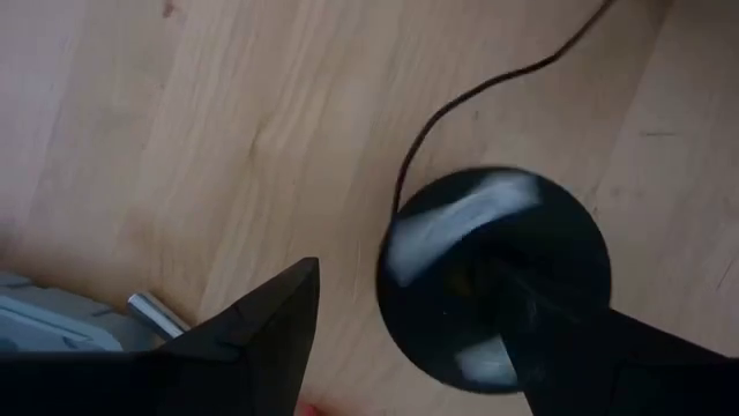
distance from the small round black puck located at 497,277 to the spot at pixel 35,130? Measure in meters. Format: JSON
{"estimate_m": 0.195}

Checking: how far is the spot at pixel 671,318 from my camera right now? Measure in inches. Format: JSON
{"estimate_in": 5.3}

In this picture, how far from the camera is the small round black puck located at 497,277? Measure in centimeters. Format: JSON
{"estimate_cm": 10.0}

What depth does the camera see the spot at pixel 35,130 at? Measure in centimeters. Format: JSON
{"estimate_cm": 15.9}

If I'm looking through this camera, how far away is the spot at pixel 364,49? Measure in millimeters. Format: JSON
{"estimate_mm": 143}

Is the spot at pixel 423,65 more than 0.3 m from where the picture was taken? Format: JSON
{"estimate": false}

